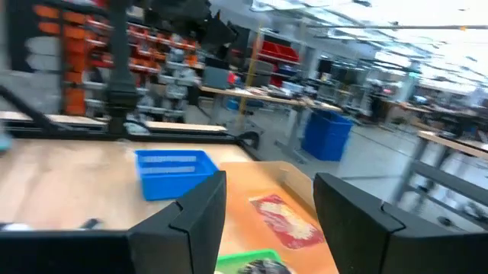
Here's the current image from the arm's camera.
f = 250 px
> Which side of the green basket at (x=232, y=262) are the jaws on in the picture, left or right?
right
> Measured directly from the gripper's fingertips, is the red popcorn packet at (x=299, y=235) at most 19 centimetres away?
no
